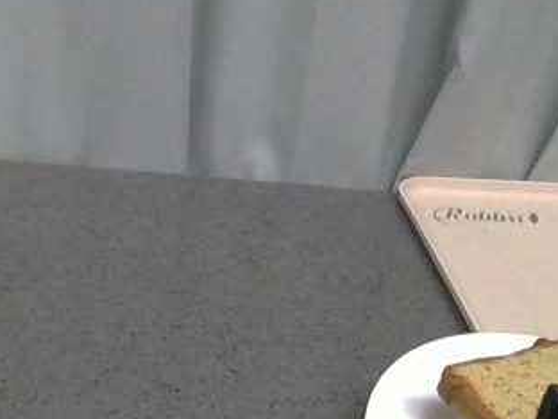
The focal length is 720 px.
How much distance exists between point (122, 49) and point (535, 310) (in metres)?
0.404

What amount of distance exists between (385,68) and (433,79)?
5.1cm

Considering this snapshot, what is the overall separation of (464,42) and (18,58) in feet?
1.272

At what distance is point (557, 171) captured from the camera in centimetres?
74.6

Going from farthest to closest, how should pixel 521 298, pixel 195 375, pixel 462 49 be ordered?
pixel 462 49
pixel 521 298
pixel 195 375

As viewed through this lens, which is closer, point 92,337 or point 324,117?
point 92,337

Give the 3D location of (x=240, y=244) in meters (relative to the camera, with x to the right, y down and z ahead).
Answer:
(-0.033, 0.030, 0.607)

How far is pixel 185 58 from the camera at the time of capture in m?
0.643

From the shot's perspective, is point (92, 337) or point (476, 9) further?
point (476, 9)

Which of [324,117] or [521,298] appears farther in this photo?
[324,117]

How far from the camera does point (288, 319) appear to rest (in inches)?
20.52

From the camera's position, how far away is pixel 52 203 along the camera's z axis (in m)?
0.626

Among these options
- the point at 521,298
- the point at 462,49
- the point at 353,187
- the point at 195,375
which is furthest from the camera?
the point at 353,187

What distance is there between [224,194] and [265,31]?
5.99 inches

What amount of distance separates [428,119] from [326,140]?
9.3cm

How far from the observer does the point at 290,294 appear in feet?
1.806

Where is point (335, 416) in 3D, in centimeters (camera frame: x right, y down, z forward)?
(3.4, 12.7, 43.8)

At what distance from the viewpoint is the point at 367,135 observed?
69.5 centimetres

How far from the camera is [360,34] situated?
2.116ft

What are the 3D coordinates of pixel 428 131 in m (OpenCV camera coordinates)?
(0.135, -0.070, 0.699)

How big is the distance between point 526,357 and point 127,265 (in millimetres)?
294

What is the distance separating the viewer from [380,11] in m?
0.635

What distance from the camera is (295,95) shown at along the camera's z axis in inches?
26.53
